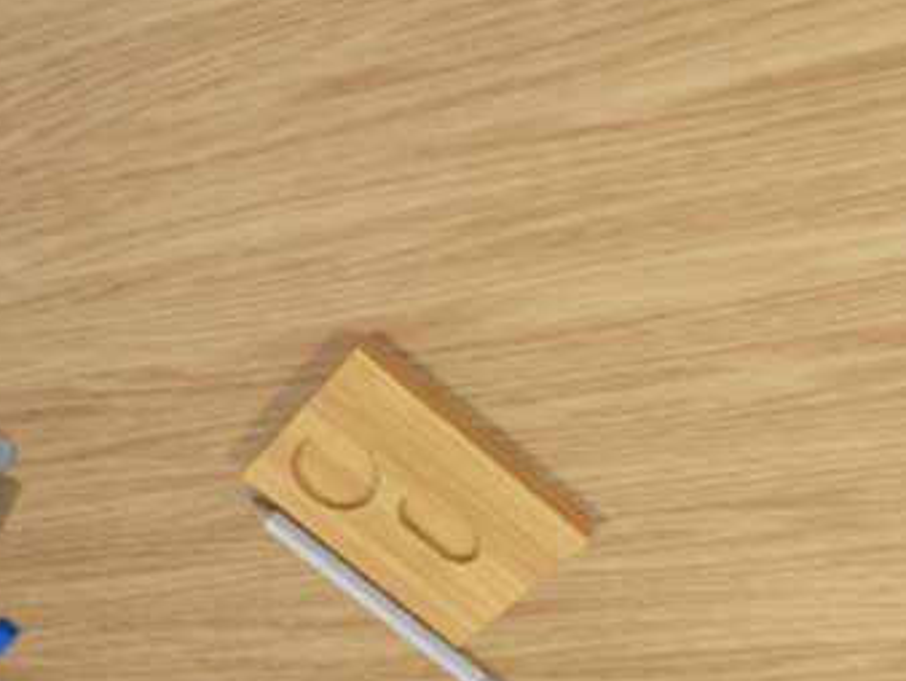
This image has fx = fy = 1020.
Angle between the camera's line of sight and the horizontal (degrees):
61°
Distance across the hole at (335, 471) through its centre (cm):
3.5 cm
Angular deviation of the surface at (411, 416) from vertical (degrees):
89°
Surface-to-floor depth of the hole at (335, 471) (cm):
0.5 cm
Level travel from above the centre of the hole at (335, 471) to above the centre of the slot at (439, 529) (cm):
4.5 cm
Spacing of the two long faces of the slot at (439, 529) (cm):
1.9 cm
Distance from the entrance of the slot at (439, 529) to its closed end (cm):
0.5 cm
